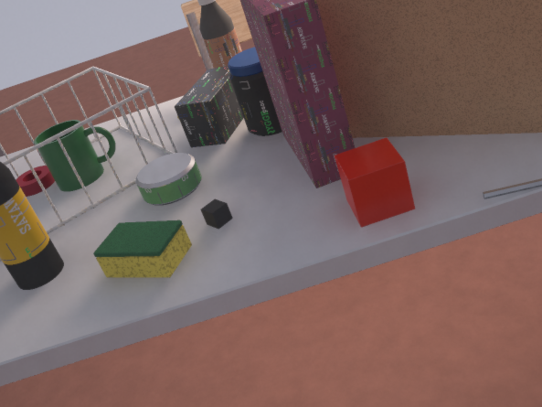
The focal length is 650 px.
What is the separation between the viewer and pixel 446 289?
1.84 meters

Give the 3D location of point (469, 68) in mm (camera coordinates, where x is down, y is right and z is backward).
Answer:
(-153, 225, -732)

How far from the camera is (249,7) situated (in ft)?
2.48

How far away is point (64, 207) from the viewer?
948mm

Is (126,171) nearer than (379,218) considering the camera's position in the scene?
No

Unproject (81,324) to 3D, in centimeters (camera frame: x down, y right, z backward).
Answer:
(12.9, -20.2, -69.4)

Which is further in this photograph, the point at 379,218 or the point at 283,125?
the point at 283,125

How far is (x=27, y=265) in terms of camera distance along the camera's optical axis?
76.6 centimetres

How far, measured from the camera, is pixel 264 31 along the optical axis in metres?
0.71

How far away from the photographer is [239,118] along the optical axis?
101.3 cm

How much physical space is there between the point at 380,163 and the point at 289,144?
0.25m

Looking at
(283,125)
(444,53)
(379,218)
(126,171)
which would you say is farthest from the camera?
(126,171)

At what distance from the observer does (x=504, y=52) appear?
704 mm

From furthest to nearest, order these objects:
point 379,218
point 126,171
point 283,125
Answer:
point 126,171 → point 283,125 → point 379,218

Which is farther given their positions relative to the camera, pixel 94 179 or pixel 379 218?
pixel 94 179

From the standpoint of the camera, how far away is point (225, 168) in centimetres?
89.8

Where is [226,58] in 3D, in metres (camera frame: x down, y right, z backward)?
(-0.246, -0.076, -1.105)

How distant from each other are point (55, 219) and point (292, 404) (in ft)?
3.15

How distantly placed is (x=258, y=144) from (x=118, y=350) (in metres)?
1.33

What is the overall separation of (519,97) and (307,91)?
0.783ft

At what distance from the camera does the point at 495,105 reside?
2.443ft

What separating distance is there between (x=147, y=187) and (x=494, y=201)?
0.43 meters

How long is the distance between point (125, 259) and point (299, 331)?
1.22 meters
